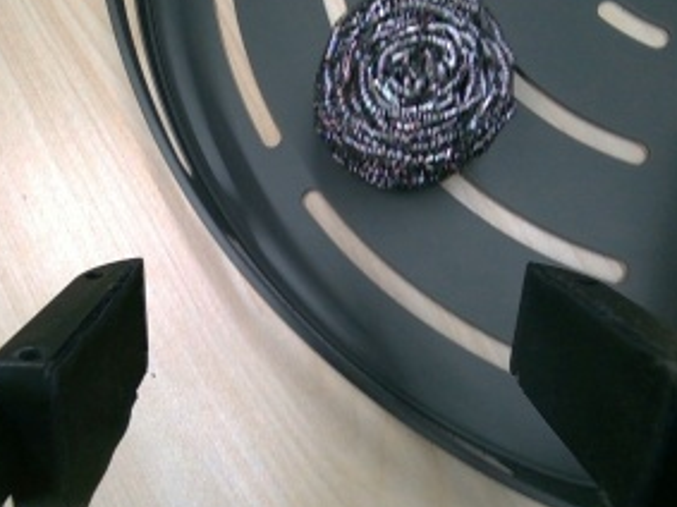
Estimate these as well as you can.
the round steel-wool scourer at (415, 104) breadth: 5.7 cm
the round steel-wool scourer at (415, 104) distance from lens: 14.6 cm
